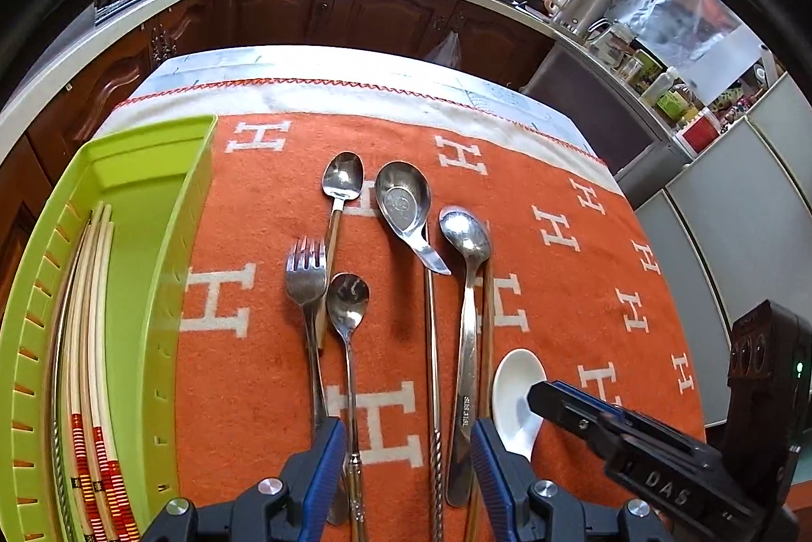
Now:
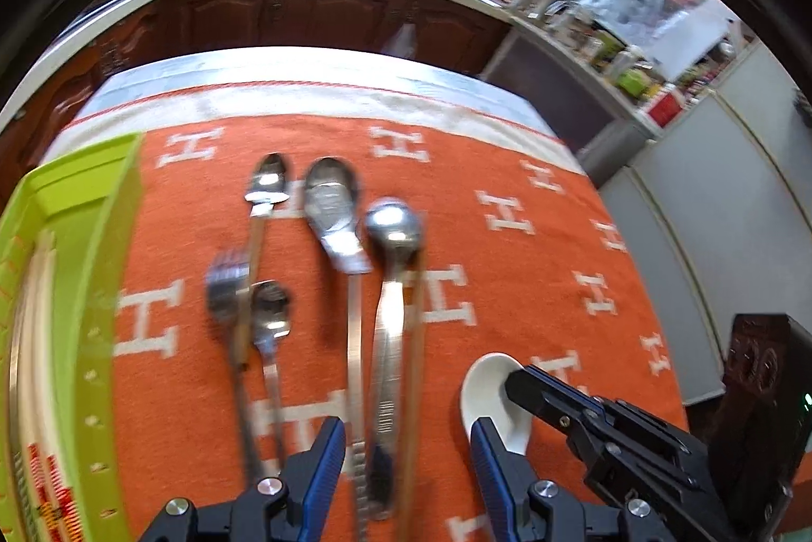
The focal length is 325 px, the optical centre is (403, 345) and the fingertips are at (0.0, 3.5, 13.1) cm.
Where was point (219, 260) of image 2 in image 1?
[297, 248]
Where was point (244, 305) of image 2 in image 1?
[321, 293]
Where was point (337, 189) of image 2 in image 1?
[407, 192]
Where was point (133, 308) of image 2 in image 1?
[201, 286]
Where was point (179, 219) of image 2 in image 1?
[249, 205]
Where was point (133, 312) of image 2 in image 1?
[202, 290]
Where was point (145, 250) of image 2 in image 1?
[214, 231]
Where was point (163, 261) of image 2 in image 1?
[233, 244]
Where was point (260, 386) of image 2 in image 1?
[334, 371]
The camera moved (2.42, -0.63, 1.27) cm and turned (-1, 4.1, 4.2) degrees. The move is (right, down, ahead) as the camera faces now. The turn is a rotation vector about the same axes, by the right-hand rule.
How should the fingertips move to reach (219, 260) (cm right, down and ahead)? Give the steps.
Same point in image 1: (297, 248)
Lens distortion: too large to triangulate
Depth by eye ≈ 14.8 cm
Right of the camera ≈ -9.7 cm
Down from the camera ≈ -4.5 cm
From the fingertips = (right, down, depth) - fingertips = (-9.7, -4.5, 14.8) - (0.0, 3.5, 13.1) = (-9.7, -8.0, 1.7) cm
Would closing now pinch that exact spot? no
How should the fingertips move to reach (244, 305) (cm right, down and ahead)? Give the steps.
Same point in image 1: (321, 293)
Lens distortion: too large to triangulate
Depth by eye ≈ 14.3 cm
Right of the camera ≈ -7.7 cm
Down from the camera ≈ -1.9 cm
From the fingertips = (right, down, depth) - fingertips = (-7.7, -1.9, 14.3) - (0.0, 3.5, 13.1) = (-7.7, -5.4, 1.2) cm
Would closing now pinch that exact spot? no
